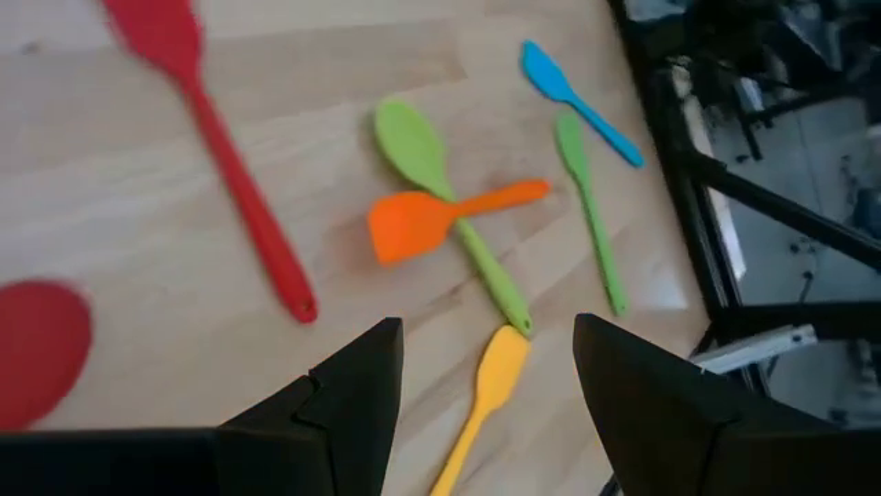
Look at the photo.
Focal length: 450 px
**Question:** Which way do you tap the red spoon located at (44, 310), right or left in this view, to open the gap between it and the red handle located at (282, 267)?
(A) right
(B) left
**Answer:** (B)

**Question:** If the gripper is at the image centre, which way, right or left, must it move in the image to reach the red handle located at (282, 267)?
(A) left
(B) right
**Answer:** (A)

